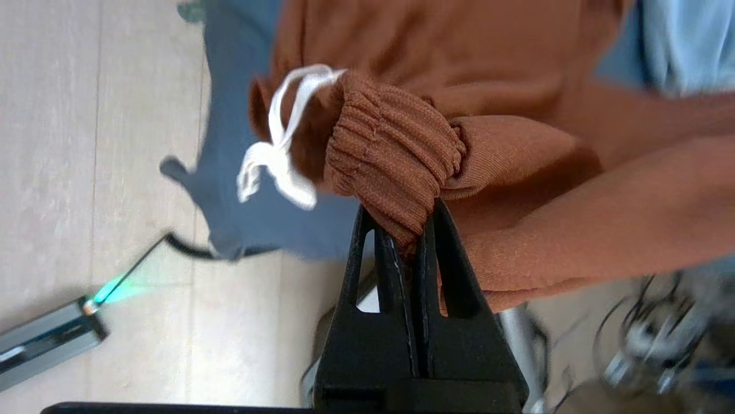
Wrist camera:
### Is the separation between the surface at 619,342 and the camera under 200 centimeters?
yes

